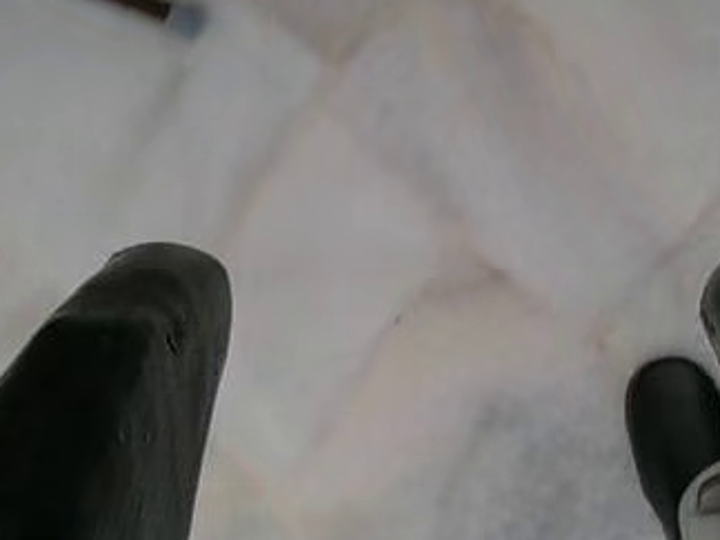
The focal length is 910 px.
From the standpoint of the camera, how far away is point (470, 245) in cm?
65.2

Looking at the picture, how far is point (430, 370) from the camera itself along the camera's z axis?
65.7cm

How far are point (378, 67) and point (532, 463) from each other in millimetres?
310

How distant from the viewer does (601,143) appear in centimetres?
63.3

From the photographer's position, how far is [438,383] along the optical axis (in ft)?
2.149

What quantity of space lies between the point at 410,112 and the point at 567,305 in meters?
0.183

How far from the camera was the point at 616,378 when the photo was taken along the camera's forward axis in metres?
0.628

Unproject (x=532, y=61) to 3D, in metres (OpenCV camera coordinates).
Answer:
(0.126, -0.153, 0.645)

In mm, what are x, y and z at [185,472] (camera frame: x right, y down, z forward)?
(-16, 19, 86)

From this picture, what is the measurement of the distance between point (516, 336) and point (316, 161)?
7.78 inches

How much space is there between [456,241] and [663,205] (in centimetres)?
14.9

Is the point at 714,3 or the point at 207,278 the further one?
the point at 714,3

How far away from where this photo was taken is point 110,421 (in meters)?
0.068

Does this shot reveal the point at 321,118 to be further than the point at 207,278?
Yes

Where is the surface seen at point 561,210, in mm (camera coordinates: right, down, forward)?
(145, -43, 639)

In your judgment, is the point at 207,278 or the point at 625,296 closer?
the point at 207,278

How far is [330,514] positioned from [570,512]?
174 mm

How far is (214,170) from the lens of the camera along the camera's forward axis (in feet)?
2.294

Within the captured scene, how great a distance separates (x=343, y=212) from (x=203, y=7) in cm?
20.2

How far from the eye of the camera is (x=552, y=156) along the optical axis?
641 mm

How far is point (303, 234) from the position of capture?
680mm
